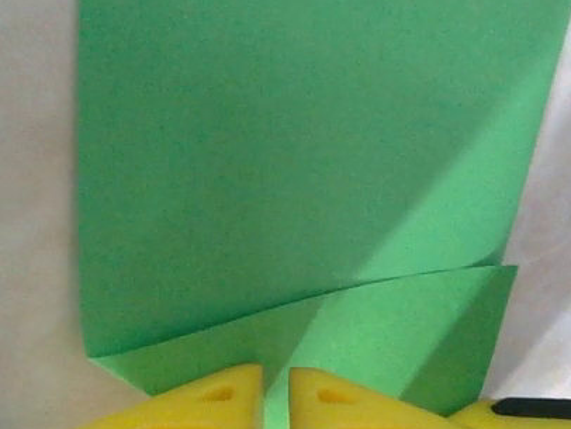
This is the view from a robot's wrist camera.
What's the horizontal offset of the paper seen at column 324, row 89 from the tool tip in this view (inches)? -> My estimate is 0.3 in to the right.
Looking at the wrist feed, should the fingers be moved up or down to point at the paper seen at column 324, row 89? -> It's up.
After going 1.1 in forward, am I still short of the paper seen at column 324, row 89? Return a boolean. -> false
